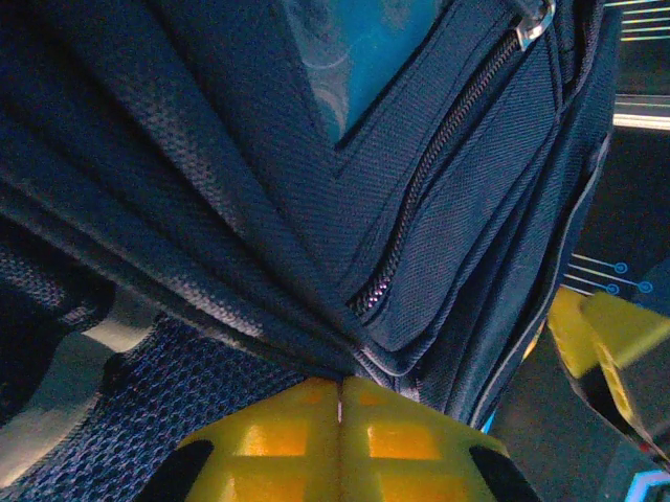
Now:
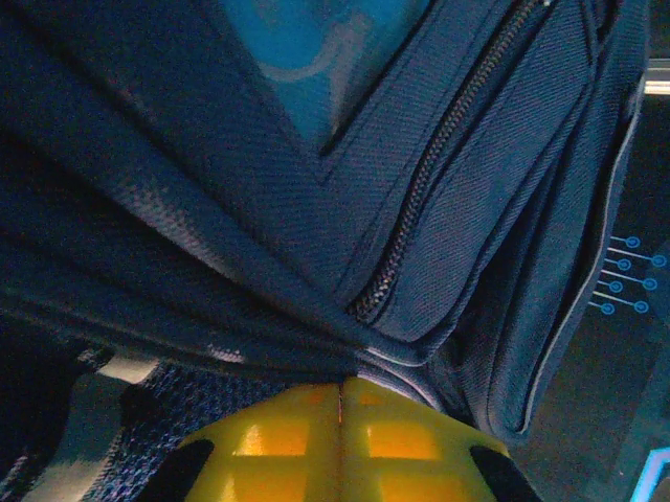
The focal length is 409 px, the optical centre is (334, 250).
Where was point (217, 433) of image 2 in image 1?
on the gripper
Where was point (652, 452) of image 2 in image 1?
[636, 475]
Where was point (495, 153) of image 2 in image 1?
[485, 179]
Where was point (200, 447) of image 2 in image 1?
on the gripper
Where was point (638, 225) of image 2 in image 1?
[626, 251]
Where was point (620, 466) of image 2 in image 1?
[606, 489]
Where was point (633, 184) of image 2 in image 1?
[622, 212]
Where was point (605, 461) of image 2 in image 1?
[591, 483]
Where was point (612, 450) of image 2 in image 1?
[599, 471]
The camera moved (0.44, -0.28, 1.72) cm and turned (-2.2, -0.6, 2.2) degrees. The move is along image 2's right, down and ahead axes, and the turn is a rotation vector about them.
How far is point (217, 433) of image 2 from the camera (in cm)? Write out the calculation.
Same point in image 1: it moves with the camera, so can't triangulate
Depth by eye ≈ 6.6 cm
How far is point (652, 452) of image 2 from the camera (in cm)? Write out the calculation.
Same point in image 1: (636, 475)
Lens distortion: small
Without the rotation = (636, 475) rotated by (2.2, 0.6, -2.2) degrees = (645, 445)
Disparity in x = 645 − 652 = -7 px, too small to triangulate
Depth by eye ≈ 59.2 cm
